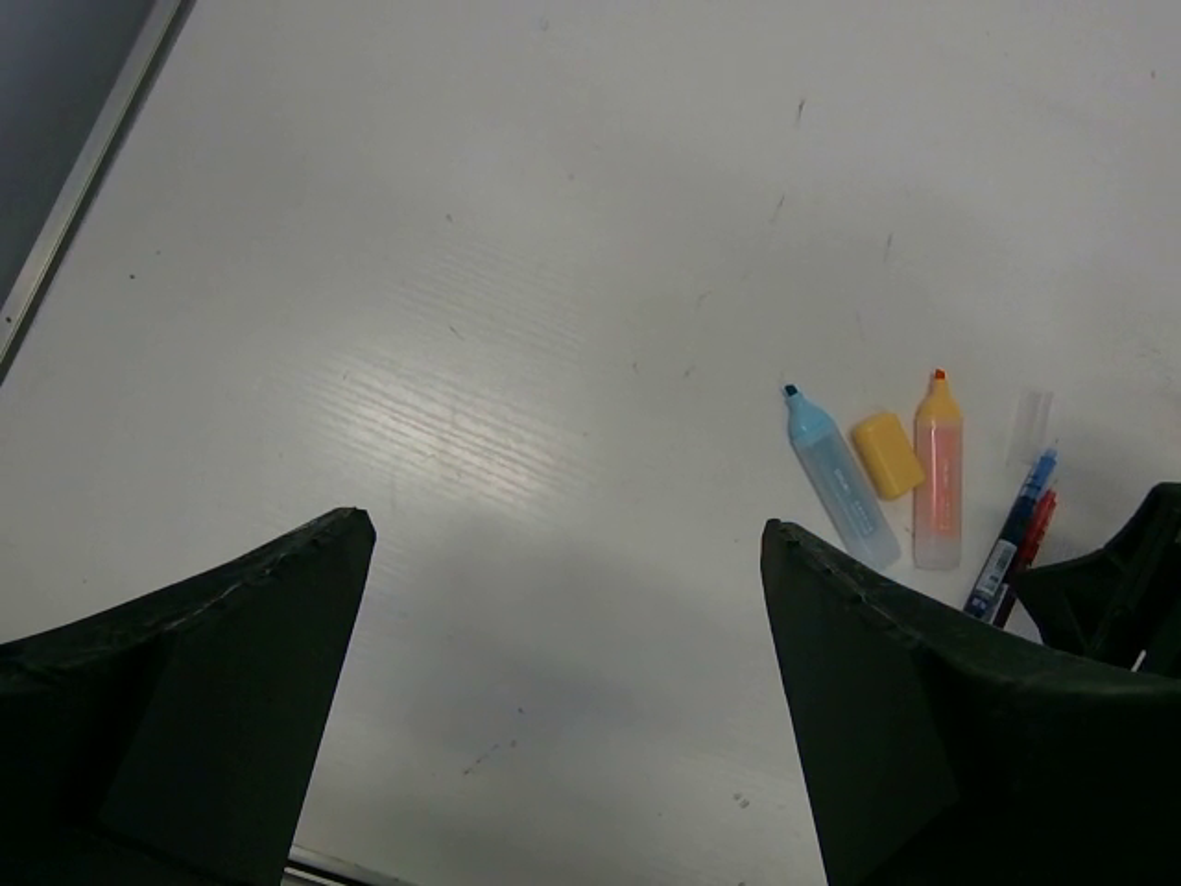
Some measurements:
How wide is the light-blue marker @ 838,480 where the fingers would close on it? Approx. 2.4 centimetres.
The yellow cap @ 882,447 — how wide is it in reality? Approx. 2.5 centimetres.
distance from camera to the yellow cap @ 882,447? Approx. 36.1 centimetres.
What's the depth to the orange highlighter @ 936,419? Approx. 37.2 centimetres.
How far apart, point to point, are the yellow cap @ 882,447 and the orange highlighter @ 936,419? Approx. 3.7 centimetres.
how long is the thing, the light-blue marker @ 838,480 Approx. 10.3 centimetres.
What's the camera depth reading for the light-blue marker @ 838,480? Approx. 36.0 centimetres.
